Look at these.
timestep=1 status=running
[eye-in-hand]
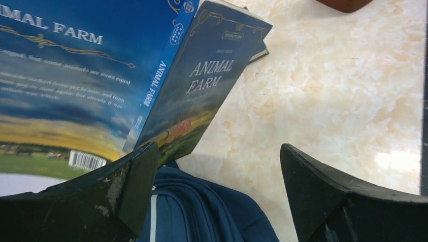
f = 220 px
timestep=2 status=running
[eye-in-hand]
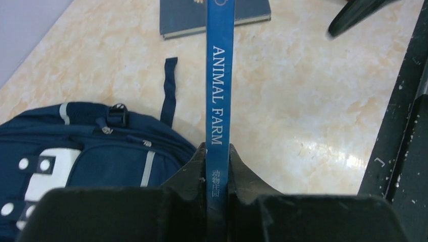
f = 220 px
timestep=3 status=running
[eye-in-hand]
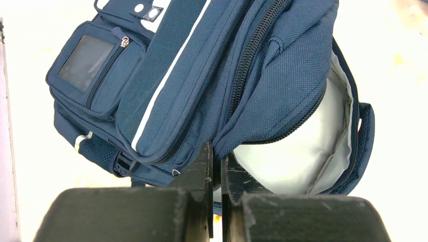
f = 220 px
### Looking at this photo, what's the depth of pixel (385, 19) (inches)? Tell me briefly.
Around 13.7 inches.

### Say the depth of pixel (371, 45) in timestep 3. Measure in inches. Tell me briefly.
Depth: 13.5 inches.

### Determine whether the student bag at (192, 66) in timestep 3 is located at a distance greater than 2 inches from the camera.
yes

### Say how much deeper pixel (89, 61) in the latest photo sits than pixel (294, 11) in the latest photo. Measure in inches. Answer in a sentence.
Pixel (89, 61) in the latest photo is farther by 6.4 inches.

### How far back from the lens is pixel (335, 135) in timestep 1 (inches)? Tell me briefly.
Estimated at 12.5 inches.

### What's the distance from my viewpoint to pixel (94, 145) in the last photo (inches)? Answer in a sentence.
It's about 11.7 inches away.

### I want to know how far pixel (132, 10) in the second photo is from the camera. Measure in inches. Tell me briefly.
Somewhere near 19.4 inches.

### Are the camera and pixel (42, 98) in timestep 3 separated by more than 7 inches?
yes

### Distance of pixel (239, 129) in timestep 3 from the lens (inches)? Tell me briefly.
Somewhere near 4.9 inches.

